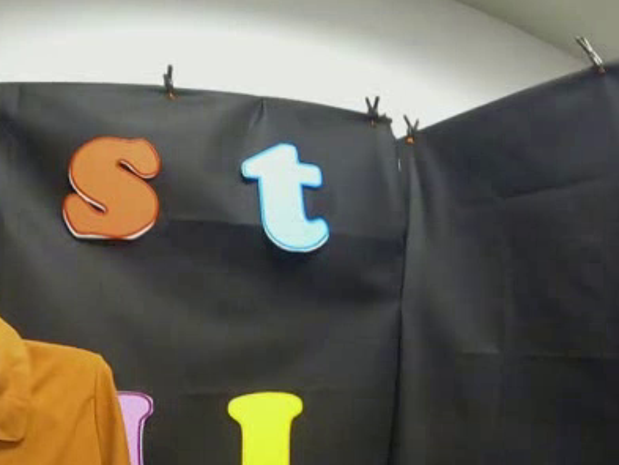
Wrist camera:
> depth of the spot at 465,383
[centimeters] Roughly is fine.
108 cm
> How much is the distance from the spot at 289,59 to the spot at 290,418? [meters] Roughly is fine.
1.11 m
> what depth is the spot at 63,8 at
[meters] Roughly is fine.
1.21 m
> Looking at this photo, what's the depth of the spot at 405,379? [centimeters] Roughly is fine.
116 cm
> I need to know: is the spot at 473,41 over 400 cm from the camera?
no
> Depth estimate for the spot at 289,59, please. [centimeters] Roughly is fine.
145 cm
